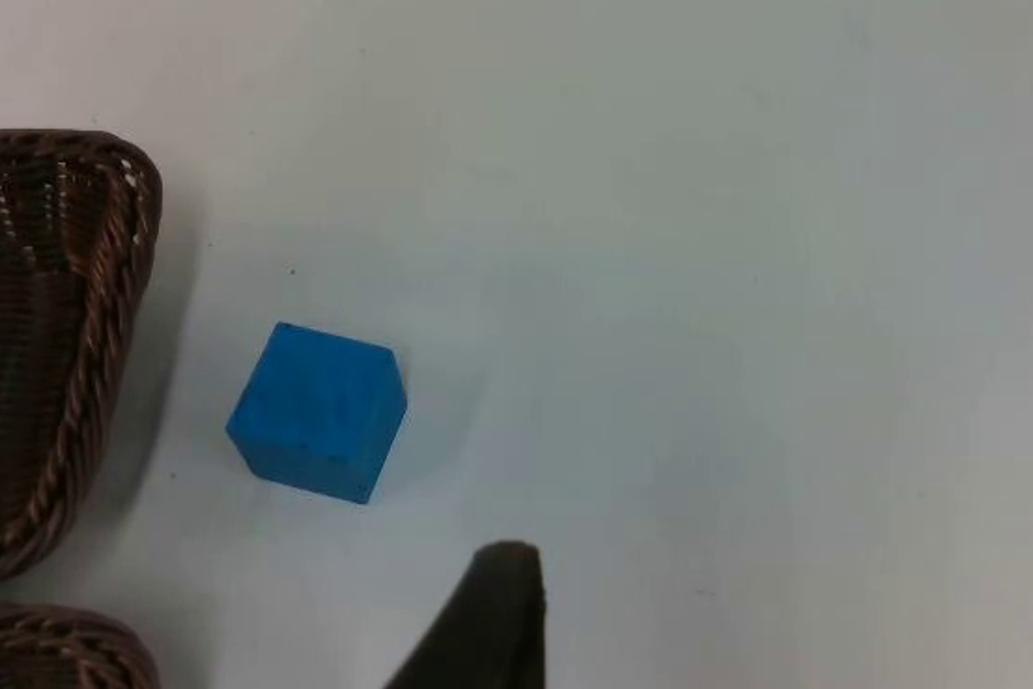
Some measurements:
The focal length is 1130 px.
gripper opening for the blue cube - 6.2 cm.
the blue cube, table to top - 4.9 cm.
